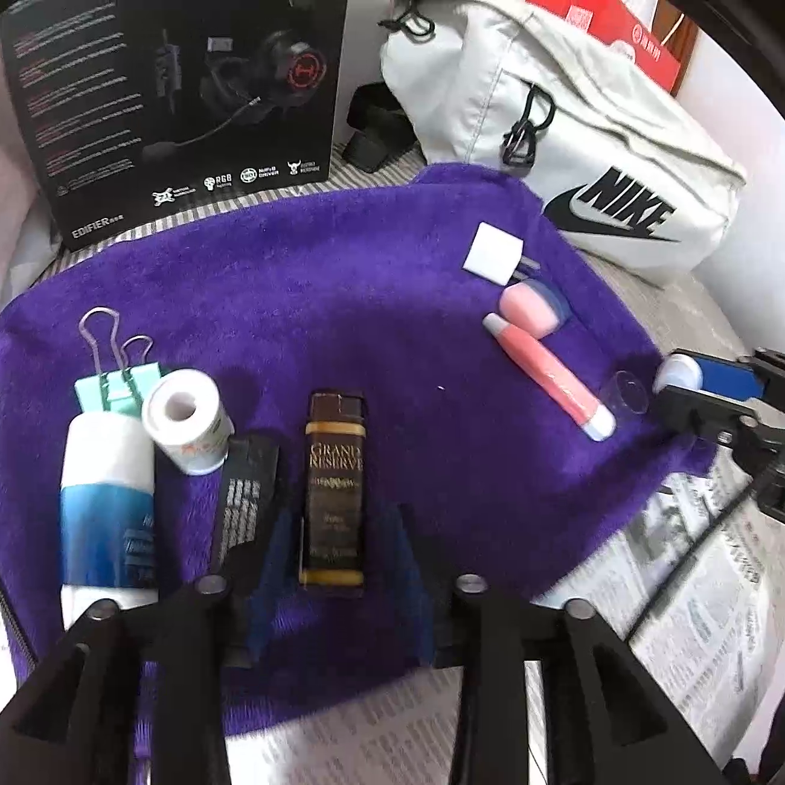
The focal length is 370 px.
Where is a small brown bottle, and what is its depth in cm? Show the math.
Position in the image: (334, 482)
Edges: (305, 489), (364, 490)
Apparent size = √((364 - 305)² + (490 - 489)²) = 59 px
Physical size ≈ 2.1 cm
Depth = focal length × physical size / apparent size = 370 × 2.1 / 59 = 13.2 cm
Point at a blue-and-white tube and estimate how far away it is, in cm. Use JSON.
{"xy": [107, 508], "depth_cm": 9.8}
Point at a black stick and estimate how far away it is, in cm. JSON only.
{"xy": [246, 495], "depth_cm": 12.6}
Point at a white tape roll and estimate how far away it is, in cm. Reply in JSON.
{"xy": [188, 419], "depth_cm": 11.7}
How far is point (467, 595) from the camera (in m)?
0.07
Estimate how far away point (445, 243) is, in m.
0.21
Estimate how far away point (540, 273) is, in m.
0.21
